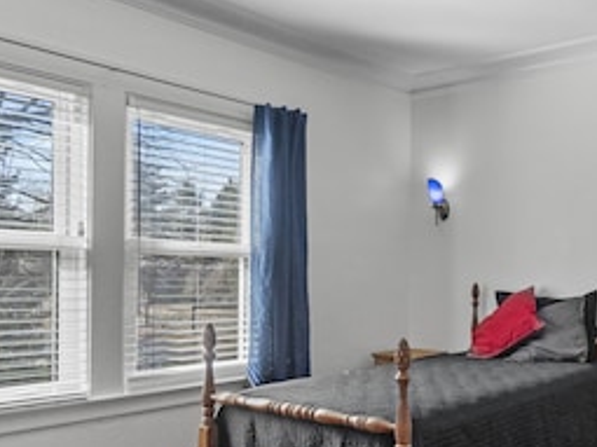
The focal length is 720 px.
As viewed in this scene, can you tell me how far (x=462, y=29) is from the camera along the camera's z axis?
393 centimetres

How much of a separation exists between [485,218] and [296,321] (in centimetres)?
139

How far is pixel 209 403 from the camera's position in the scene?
3.03 metres

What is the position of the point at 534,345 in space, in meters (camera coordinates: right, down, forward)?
(1.30, 0.67, 3.77)

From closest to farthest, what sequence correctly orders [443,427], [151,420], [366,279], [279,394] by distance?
[443,427] < [279,394] < [151,420] < [366,279]

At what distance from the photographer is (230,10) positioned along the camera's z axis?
12.7ft

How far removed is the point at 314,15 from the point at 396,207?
4.92 feet

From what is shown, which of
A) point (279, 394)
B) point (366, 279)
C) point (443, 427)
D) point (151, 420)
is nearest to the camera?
point (443, 427)

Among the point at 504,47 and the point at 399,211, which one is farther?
the point at 399,211

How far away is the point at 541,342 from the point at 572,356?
0.20m

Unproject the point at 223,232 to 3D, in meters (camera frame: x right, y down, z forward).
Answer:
(-0.37, 0.06, 4.05)

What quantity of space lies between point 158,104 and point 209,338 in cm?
134

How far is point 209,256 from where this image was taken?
397cm

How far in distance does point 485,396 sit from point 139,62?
226 centimetres

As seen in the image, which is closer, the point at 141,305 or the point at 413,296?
the point at 141,305

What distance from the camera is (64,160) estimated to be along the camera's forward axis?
350 centimetres

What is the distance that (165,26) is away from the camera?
12.5ft

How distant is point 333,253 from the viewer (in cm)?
449

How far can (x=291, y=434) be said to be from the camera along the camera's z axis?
272cm

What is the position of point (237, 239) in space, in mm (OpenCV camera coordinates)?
(-299, 98, 4096)

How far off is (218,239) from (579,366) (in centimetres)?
202

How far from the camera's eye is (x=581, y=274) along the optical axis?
3.96m
